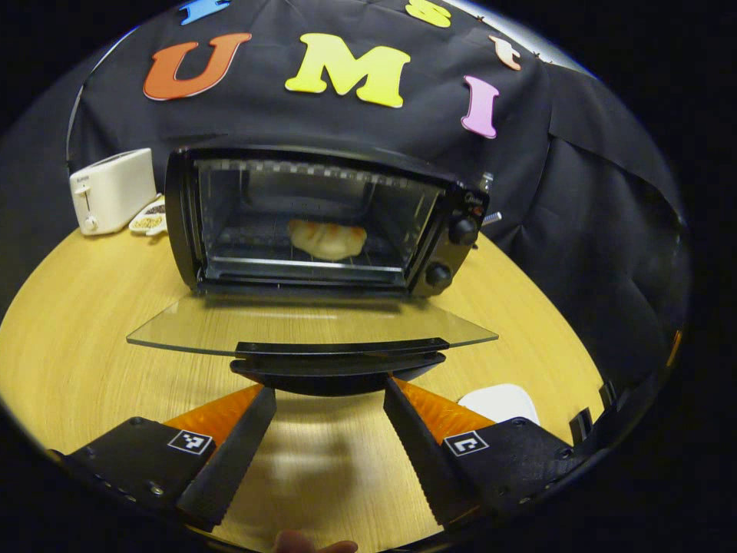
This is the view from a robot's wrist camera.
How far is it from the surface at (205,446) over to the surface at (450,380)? 233 mm
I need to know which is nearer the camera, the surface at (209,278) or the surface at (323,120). the surface at (209,278)
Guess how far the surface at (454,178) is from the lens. 221 mm
